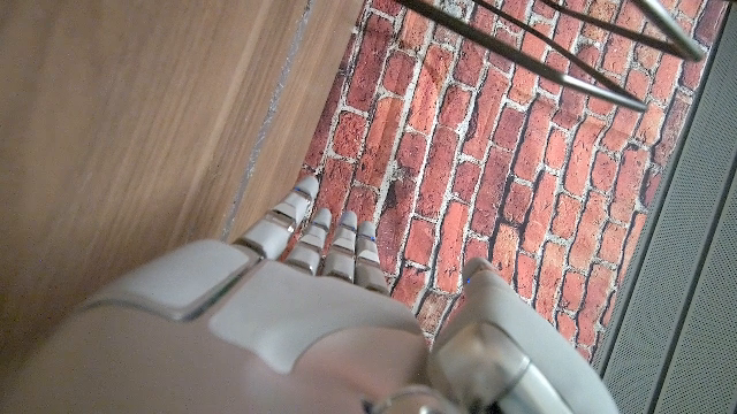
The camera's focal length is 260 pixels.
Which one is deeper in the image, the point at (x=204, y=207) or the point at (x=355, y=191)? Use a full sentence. Of the point at (x=355, y=191) and the point at (x=204, y=207), the one sitting further away is the point at (x=355, y=191).
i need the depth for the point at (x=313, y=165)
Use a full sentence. Measured from the camera, the point at (x=313, y=165) is 53.0 centimeters away.
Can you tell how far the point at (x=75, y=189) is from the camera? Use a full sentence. The point at (x=75, y=189) has a depth from the camera of 10.2 centimeters.
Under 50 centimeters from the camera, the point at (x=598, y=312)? No.
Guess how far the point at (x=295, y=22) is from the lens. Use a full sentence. Relative to the camera, the point at (x=295, y=22) sits at a depth of 24.4 centimeters.
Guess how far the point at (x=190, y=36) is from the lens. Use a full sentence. The point at (x=190, y=36) lies at roughly 13.0 centimeters from the camera.
